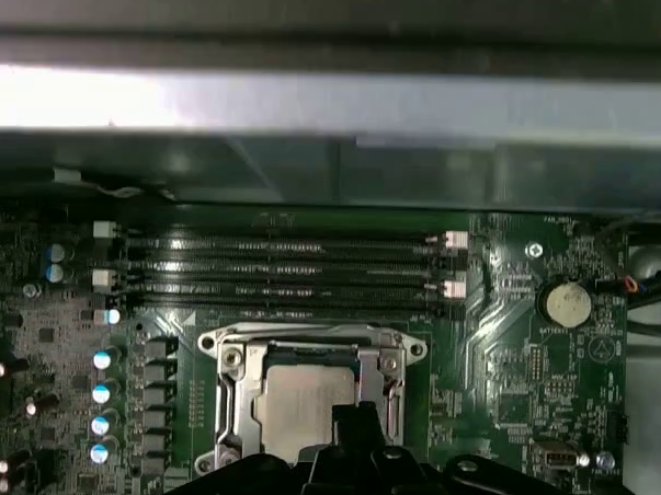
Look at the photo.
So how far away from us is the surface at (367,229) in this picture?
19.5 centimeters
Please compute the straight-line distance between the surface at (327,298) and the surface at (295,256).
2.3 centimeters
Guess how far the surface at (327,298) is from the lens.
19.5 centimeters
